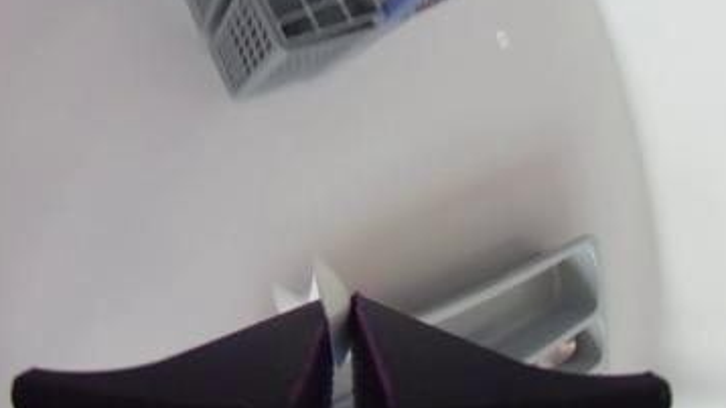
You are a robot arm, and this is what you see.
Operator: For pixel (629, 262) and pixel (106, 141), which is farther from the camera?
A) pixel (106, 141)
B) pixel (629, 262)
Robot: B
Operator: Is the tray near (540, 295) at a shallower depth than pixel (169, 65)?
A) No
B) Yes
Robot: A
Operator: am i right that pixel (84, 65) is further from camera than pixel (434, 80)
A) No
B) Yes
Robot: A
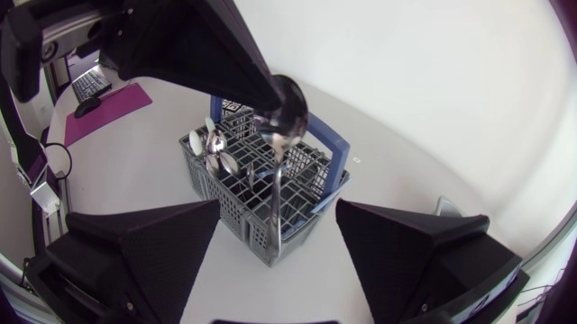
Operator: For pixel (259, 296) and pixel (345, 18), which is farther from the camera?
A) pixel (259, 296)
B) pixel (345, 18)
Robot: B
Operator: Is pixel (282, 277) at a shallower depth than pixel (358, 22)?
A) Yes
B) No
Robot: A
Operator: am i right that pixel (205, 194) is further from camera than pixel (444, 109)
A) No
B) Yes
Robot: A
